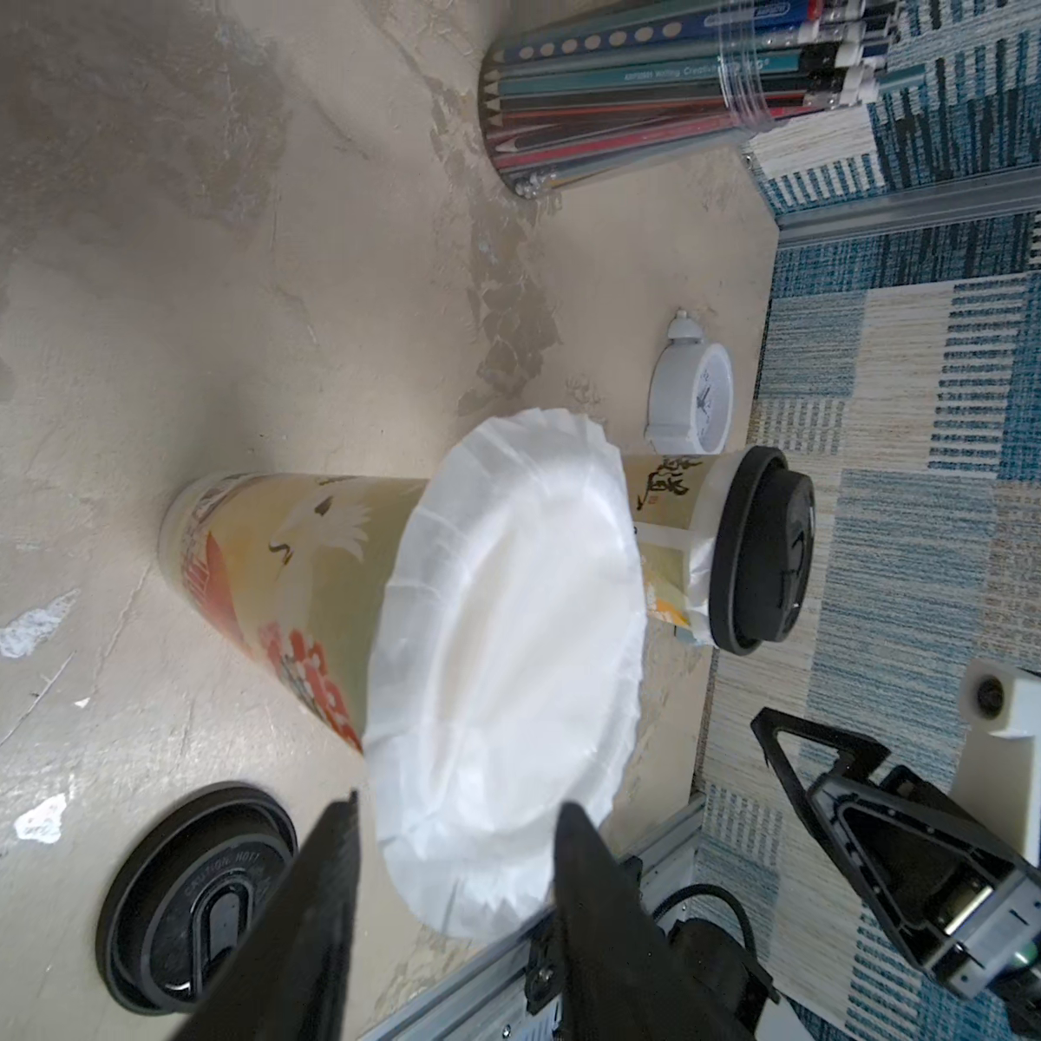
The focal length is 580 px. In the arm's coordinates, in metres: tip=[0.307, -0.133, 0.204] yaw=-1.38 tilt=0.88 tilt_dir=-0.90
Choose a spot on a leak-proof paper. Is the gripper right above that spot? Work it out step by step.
Leak-proof paper: pixel (511, 665)
Where the gripper would land: (386, 788)
Gap right in the image ≈ 0.037 m
Gap up in the image ≈ 0.012 m
Image right, in the arm's axes = (cos(yaw), sin(yaw)) = (cos(-1.38), sin(-1.38)) = (0.190, -0.982)
Image up, in the arm's axes = (-sin(yaw), cos(yaw)) = (0.982, 0.190)
Move = gap right × image right + gap up × image up = 0.037 × (0.190, -0.982) + 0.012 × (0.982, 0.190) = (0.019, -0.034) m
New position = tip + move = (0.307, -0.133) + (0.019, -0.034) = (0.326, -0.167) m
Length of the move = √(0.019² + (-0.034)²) = 0.039 m
Lined up (within 0.02 m)? 0.039 ≥ 0.02, so no
